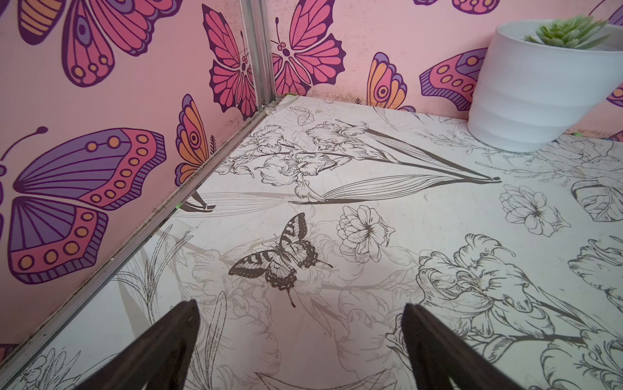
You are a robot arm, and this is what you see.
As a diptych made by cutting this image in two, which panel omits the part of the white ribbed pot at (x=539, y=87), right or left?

left

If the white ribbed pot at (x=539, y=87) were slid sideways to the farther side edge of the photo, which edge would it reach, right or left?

left

